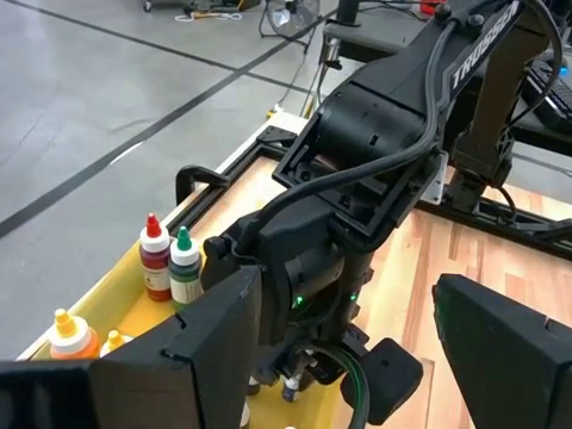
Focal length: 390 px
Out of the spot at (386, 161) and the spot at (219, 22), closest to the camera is the spot at (386, 161).
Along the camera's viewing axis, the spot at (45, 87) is 8.4 feet out.
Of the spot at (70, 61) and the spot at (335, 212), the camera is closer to the spot at (335, 212).
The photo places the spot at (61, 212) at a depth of 5.7 feet.
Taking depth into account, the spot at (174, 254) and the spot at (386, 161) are 0.9 feet apart.
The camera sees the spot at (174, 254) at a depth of 1.3 feet.
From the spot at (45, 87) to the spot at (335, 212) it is 9.5 feet.
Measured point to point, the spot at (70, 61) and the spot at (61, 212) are 5.4 feet apart.
